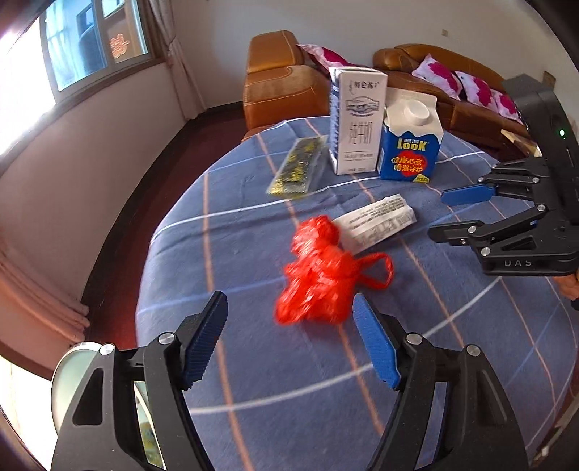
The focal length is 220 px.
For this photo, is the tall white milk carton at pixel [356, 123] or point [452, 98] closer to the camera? tall white milk carton at pixel [356, 123]
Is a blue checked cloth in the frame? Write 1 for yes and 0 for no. 1
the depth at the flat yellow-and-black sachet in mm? 256
